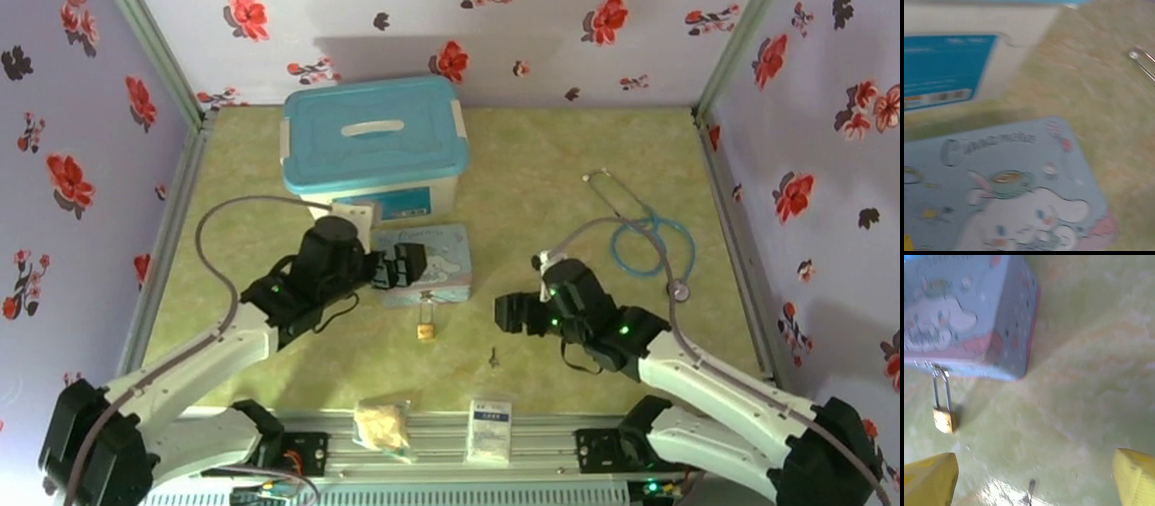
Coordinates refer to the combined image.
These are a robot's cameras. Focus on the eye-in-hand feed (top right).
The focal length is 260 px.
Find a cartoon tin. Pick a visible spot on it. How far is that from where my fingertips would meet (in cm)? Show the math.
Where the fingertips would meet: pixel (1040, 231), depth ≈ 9.5 cm
Cartoon tin: pixel (991, 217), depth ≈ 18.9 cm
Forward = object depth - fingertip depth = 18.9 - 9.5 = 9.4 cm
Right of the fingertips ≈ -3.5 cm
Down from the fingertips ≈ 1.9 cm
Distance = √(forward² + right² + down²) = √(9.4² + (-3.5)² + 1.9²) = 10.2 cm
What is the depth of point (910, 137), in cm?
26.4
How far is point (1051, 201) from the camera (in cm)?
21.5
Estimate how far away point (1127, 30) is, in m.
0.55
